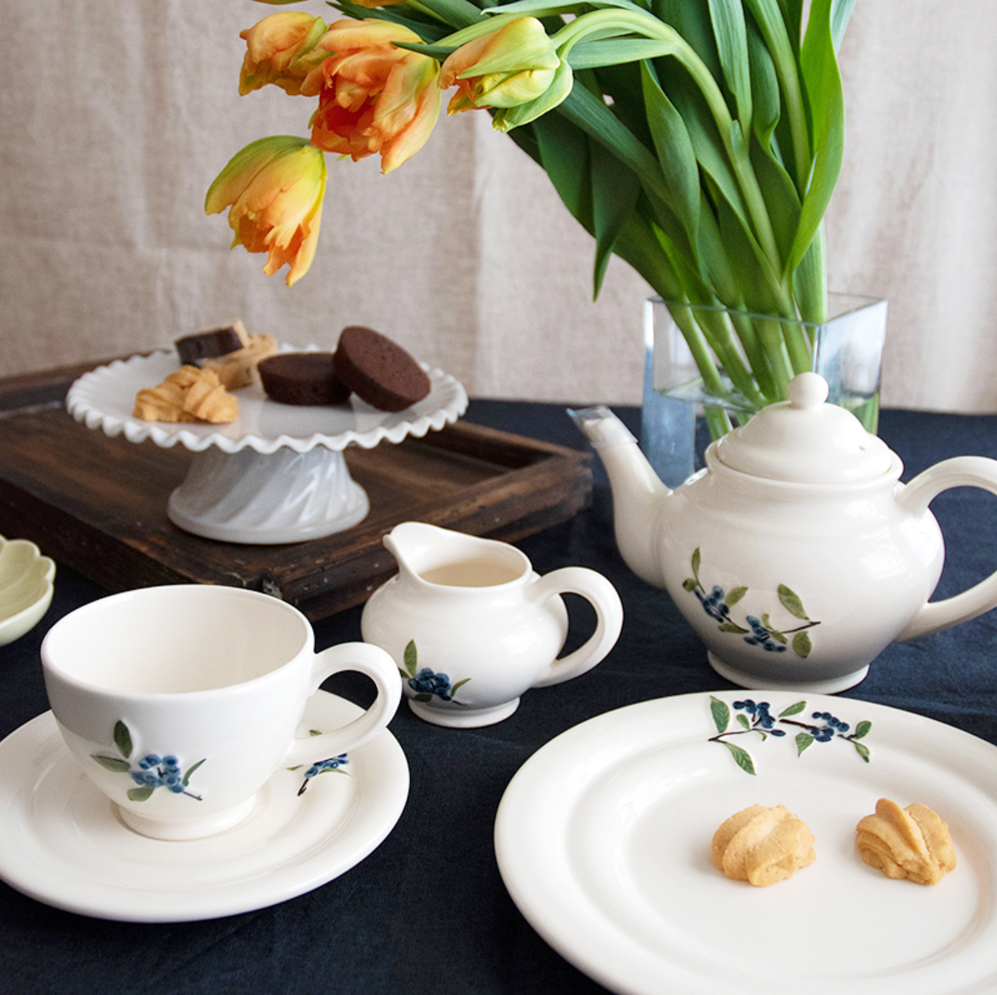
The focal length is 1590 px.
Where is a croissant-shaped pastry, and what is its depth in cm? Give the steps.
Pixel: (187, 399)
Edge pixels: (135, 400), (234, 397)
Span in pixels = √((234 - 135)² + (400 - 397)²) = 99 px
Physical span ≈ 5.7 cm
Depth = focal length · physical span / span in pixels = 1590 · 5.7 / 99 = 91.5 cm
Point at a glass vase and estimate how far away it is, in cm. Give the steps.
Pixel: (747, 371)
Edge pixels: (643, 399), (884, 333)
Span in pixels = √((884 - 643)² + (399 - 333)²) = 250 px
Physical span ≈ 14.5 cm
Depth = focal length · physical span / span in pixels = 1590 · 14.5 / 250 = 92.2 cm
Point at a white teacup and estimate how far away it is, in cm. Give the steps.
Pixel: (197, 701)
Edge pixels: (52, 704), (397, 695)
Span in pixels = √((397 - 52)² + (704 - 695)²) = 345 px
Physical span ≈ 14.3 cm
Depth = focal length · physical span / span in pixels = 1590 · 14.3 / 345 = 65.9 cm
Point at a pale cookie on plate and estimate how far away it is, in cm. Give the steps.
Pixel: (762, 846)
Edge pixels: (710, 851), (813, 841)
Span in pixels = √((813 - 710)² + (851 - 841)²) = 103 px
Physical span ≈ 4.3 cm
Depth = focal length · physical span / span in pixels = 1590 · 4.3 / 103 = 66.4 cm
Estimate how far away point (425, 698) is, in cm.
76.0
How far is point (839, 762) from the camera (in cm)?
72.1
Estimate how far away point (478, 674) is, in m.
0.75
